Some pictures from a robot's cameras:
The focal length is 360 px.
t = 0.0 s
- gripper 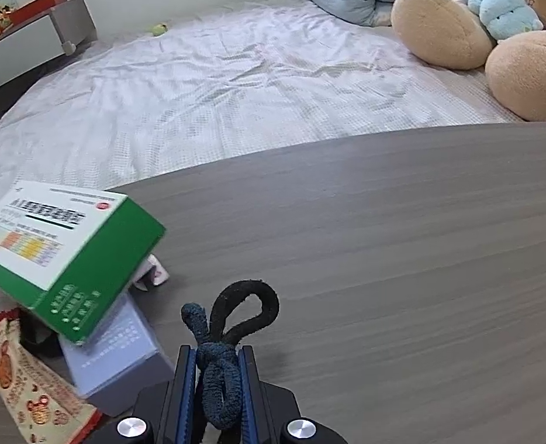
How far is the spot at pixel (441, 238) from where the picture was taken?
about 21.5 cm
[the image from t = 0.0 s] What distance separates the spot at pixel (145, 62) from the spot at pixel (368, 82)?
about 64.5 cm
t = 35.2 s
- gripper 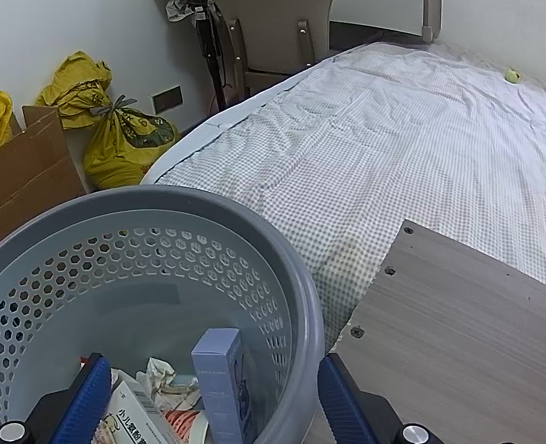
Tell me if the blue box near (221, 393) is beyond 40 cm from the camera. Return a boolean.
false
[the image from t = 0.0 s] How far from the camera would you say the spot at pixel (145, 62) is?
about 92.7 cm
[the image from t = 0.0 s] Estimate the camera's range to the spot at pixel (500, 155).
about 27.3 cm
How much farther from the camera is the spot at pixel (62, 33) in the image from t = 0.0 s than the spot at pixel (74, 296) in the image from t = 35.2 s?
75.8 cm
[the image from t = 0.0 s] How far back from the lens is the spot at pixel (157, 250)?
about 23.6 cm
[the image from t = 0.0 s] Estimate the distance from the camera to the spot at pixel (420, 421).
about 13.8 cm
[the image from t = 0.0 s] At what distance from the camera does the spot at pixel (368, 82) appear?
about 62.8 cm
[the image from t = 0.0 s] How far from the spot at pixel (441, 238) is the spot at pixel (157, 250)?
about 19.0 cm
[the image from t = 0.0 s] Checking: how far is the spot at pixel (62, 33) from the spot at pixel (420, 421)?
about 148.2 cm
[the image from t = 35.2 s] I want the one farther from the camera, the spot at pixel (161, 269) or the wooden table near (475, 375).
the spot at pixel (161, 269)
